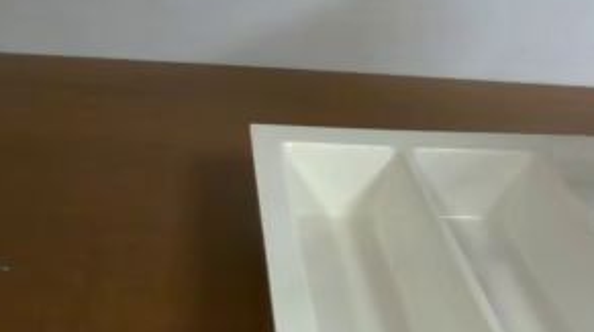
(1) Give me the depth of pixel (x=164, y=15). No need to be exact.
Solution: 60 centimetres
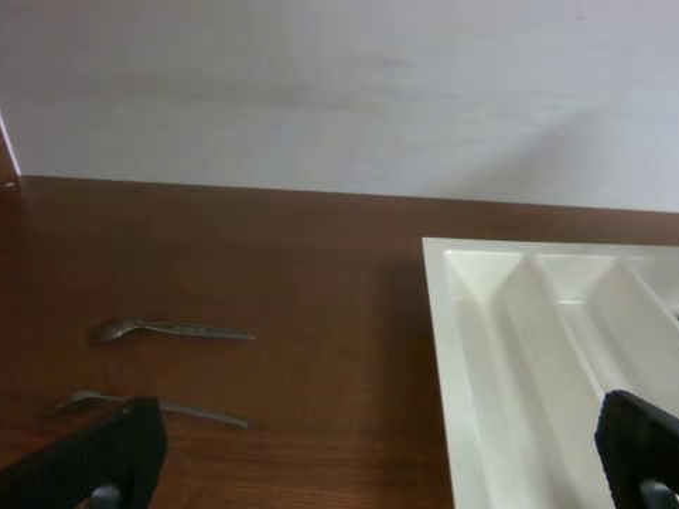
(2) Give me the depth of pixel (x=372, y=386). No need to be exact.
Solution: 33 centimetres
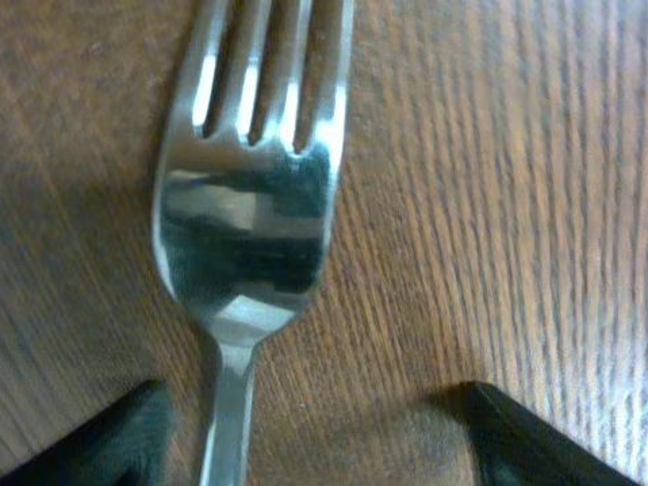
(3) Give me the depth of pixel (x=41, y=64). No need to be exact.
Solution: 7 centimetres
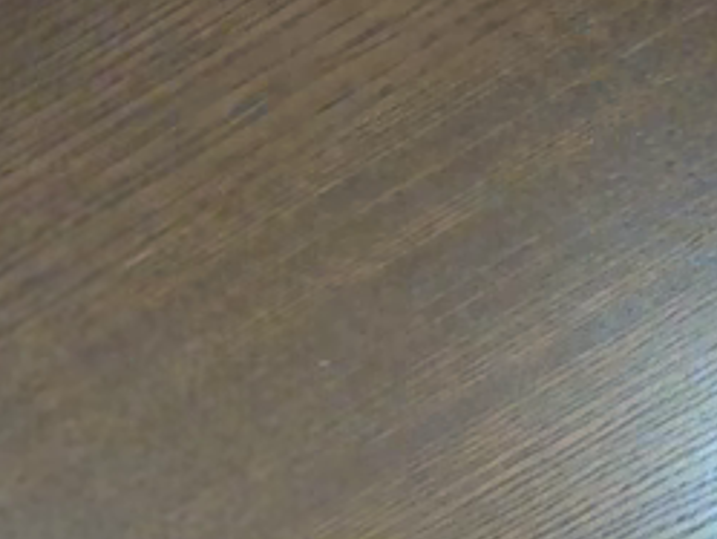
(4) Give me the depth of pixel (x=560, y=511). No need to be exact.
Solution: 26 centimetres
